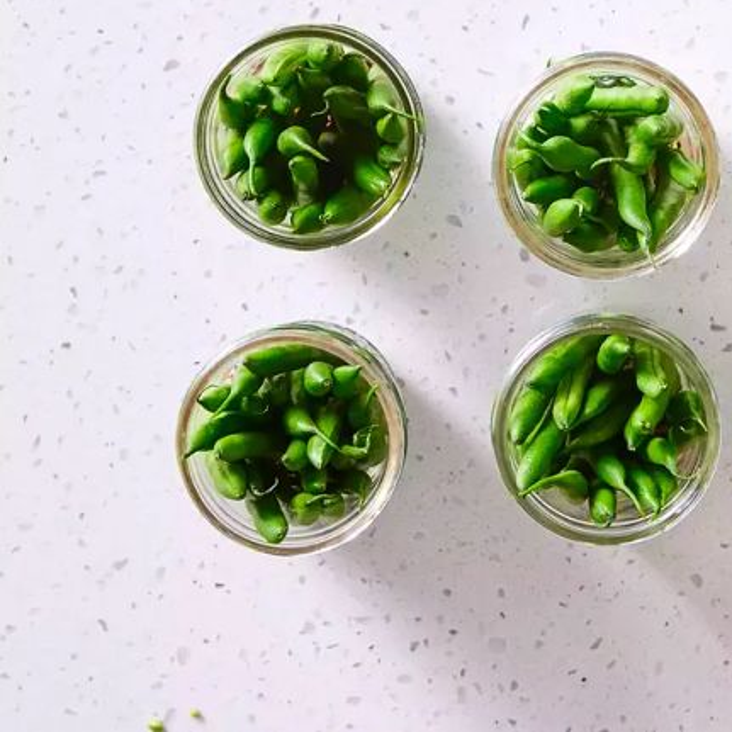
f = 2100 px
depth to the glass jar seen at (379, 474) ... 69.5 centimeters.
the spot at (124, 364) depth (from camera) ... 72.2 centimeters.
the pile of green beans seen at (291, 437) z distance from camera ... 67.5 centimeters.
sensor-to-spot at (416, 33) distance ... 71.4 centimeters.
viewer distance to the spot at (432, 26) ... 71.4 centimeters.
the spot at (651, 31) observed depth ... 71.4 centimeters.
